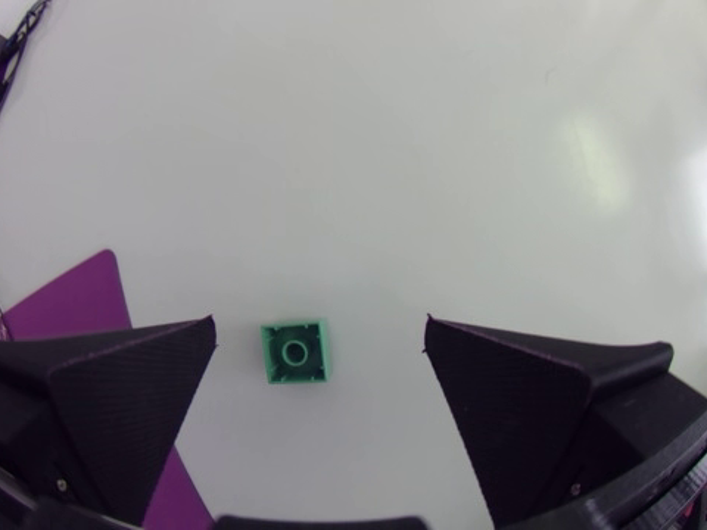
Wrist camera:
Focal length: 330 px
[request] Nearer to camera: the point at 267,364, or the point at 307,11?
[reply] the point at 267,364
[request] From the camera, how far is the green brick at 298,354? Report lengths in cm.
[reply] 17.1 cm
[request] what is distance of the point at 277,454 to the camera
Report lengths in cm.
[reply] 18.3 cm
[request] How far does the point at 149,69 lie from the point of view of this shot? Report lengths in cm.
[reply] 21.0 cm
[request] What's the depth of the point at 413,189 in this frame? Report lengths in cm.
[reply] 18.4 cm
